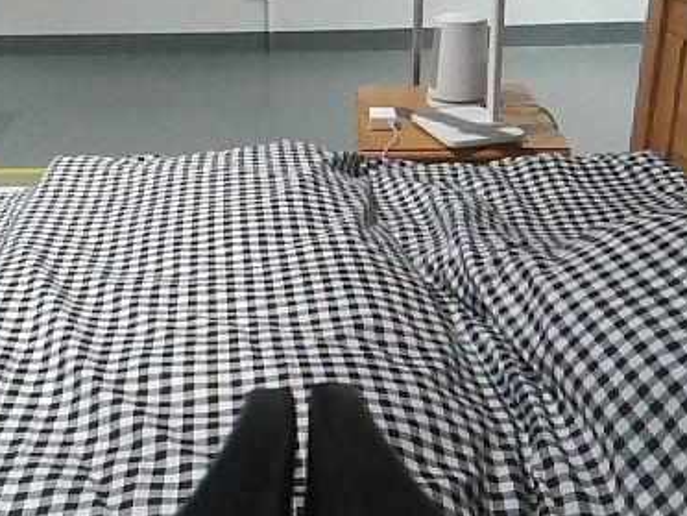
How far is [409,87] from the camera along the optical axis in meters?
2.125

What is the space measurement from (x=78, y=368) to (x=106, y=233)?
13.75 inches

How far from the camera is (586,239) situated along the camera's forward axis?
101.5 centimetres

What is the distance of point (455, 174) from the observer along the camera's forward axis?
149.7 cm

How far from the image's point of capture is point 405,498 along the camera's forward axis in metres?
0.089

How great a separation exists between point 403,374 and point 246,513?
2.553 ft

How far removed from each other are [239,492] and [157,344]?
834mm

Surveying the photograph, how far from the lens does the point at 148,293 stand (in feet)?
3.331

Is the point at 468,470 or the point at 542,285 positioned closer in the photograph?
the point at 468,470

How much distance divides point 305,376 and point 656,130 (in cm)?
97.1

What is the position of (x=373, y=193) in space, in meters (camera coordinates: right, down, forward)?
(0.047, -0.097, 1.378)

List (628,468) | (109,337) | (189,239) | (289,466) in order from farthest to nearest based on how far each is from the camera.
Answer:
(189,239) > (109,337) > (628,468) > (289,466)

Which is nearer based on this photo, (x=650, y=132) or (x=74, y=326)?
(x=74, y=326)

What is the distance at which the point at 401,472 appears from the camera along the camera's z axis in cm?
9.1

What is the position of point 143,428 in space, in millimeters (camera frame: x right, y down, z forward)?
(-168, 143, 769)

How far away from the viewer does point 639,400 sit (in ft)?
2.559

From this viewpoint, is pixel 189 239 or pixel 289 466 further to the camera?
pixel 189 239

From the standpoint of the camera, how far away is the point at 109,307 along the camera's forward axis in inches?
38.97

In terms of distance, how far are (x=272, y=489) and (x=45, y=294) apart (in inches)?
38.39

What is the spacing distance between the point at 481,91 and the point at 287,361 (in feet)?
4.154

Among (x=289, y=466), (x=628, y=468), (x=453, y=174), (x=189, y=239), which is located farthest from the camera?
(x=453, y=174)

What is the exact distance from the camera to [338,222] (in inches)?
45.95

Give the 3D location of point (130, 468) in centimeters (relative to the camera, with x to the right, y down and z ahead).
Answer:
(-16.7, 16.5, 71.7)
